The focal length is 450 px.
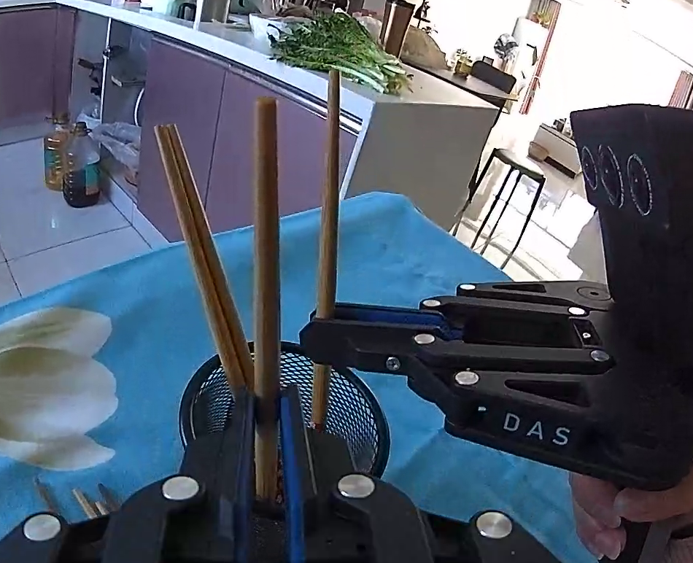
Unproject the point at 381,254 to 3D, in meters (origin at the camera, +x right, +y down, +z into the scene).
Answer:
(0.038, -0.028, 0.482)

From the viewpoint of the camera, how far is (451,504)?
0.892ft

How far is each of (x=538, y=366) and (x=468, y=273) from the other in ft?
1.27

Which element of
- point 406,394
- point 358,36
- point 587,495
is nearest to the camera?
point 587,495

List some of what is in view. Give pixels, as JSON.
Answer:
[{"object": "wooden chopstick", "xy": [265, 253]}, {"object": "black mesh cup", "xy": [351, 399]}]

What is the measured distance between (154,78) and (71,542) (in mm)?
1392

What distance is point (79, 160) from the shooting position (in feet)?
4.86

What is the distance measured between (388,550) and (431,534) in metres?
0.01

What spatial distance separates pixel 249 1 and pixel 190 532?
1.75 metres

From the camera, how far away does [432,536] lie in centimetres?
7.2

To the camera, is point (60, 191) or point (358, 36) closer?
point (358, 36)

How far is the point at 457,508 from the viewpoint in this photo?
27.0 cm

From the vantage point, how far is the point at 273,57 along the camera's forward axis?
80.3 centimetres

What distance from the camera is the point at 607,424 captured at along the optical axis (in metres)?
0.10

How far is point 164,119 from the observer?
1.19 metres

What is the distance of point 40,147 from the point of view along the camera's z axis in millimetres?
1805

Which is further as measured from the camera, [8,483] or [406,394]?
[406,394]

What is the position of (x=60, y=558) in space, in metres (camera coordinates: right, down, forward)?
(-0.044, 0.046, 0.051)
